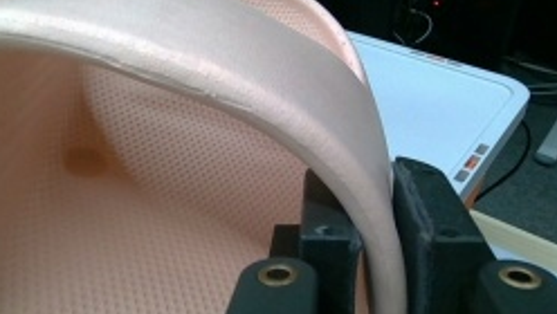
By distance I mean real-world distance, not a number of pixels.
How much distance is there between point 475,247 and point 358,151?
0.025 meters

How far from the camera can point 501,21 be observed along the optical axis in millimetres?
1482

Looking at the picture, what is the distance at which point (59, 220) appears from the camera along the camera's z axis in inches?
6.53

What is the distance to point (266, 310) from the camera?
62mm

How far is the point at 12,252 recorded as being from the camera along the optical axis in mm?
148

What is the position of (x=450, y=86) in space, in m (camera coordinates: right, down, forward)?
(0.104, -0.043, 0.288)

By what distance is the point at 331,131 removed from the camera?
81 millimetres

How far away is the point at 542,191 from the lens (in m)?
1.475

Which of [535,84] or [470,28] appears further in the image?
[535,84]

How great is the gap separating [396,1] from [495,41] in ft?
1.144

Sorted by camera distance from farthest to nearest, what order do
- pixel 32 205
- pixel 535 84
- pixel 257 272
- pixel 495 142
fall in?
pixel 535 84
pixel 495 142
pixel 32 205
pixel 257 272

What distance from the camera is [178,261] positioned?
0.566ft

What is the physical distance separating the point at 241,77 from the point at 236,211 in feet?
0.344

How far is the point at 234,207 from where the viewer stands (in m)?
0.178

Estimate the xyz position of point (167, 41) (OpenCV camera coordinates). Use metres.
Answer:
(-0.017, -0.018, 0.079)

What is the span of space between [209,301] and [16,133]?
3.01 inches

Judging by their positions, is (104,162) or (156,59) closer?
(156,59)

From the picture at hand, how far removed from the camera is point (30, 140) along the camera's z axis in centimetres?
14.7

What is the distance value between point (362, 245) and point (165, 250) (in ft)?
0.354

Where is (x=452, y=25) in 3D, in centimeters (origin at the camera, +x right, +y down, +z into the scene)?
(67.2, -50.7, 183.2)

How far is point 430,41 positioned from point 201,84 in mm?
2037

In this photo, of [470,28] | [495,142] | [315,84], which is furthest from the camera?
[470,28]
